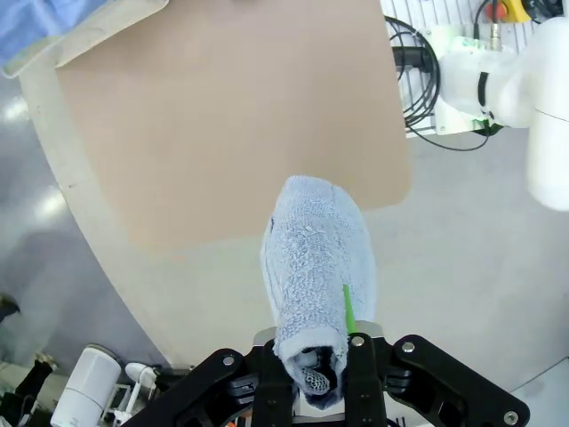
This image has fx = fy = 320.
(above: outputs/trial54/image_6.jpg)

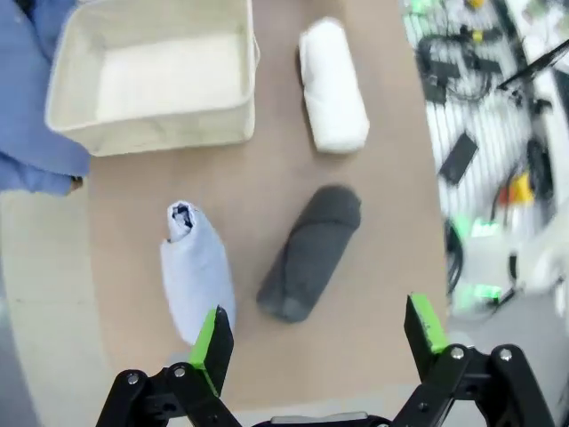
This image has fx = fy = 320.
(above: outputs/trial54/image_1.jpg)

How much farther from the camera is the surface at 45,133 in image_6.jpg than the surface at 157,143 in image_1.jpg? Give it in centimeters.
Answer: 99.5 centimetres
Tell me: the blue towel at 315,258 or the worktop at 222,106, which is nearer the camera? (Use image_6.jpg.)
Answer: the blue towel
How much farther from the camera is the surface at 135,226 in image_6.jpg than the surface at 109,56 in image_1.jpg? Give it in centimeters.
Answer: 16.1 centimetres
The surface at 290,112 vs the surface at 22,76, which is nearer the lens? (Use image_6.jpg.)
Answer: the surface at 290,112
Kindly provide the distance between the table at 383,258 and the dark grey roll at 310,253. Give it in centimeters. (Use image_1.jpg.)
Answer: 15.5 centimetres
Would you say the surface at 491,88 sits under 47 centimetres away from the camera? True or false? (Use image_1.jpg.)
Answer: false
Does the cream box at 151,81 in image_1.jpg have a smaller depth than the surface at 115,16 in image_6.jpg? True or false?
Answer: false
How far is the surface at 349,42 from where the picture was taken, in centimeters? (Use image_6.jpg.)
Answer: 44.8 centimetres
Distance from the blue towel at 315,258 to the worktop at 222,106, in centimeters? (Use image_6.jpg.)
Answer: 43.8 centimetres
